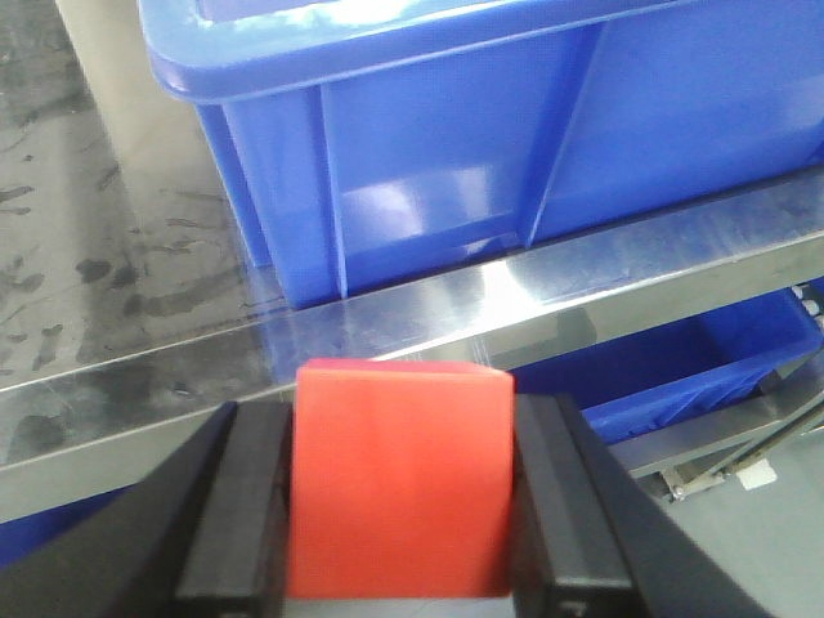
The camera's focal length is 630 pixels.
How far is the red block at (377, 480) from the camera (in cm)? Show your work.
Physical size ≈ 3.3 cm
Edge pixels: (293, 478), (511, 484)
Size in the image = √((511 − 293)² + (484 − 478)²) = 218 px
Depth = focal length × physical size ÷ size in the image = 630 × 3.3 ÷ 218 = 9.5 cm
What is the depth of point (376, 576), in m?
0.097
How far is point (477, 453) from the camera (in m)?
0.097
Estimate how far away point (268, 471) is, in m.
0.093
